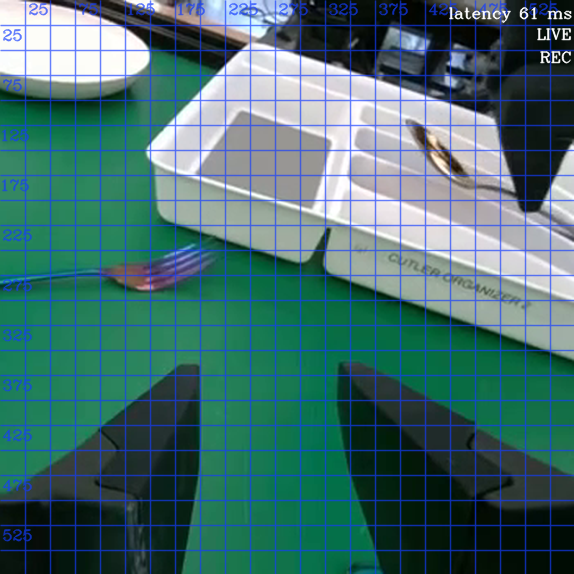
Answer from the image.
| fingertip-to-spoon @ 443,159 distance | 0.407 metres. |
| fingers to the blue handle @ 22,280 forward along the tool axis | 0.185 metres. |
